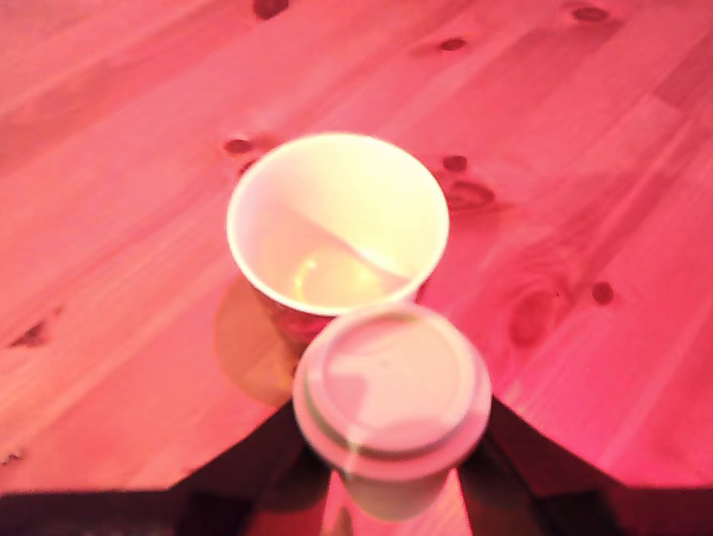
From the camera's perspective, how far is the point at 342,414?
9.0 cm

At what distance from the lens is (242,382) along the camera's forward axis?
248 mm

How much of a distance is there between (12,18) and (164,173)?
18.7 centimetres

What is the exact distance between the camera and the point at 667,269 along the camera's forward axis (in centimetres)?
27.8

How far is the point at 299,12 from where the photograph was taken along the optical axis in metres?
0.38

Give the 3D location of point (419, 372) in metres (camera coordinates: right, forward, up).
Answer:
(0.011, 0.095, -0.019)

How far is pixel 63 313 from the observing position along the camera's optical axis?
26.4cm

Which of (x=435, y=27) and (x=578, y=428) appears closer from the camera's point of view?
(x=578, y=428)

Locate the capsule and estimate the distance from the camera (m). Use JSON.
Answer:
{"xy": [392, 387], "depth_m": 0.094}

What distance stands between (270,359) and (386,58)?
21.8 cm

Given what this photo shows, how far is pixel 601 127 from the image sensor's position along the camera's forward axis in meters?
0.33

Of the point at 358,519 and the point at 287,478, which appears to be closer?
the point at 287,478

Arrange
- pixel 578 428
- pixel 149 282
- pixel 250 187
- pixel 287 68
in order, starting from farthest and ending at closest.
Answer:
1. pixel 287 68
2. pixel 149 282
3. pixel 578 428
4. pixel 250 187

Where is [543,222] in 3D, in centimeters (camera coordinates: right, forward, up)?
(10.2, 29.3, 2.5)

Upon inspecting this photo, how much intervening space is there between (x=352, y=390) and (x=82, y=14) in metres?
0.39

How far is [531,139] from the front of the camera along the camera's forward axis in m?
0.32

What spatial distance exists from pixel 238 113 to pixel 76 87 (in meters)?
0.10

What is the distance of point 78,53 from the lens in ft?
1.16
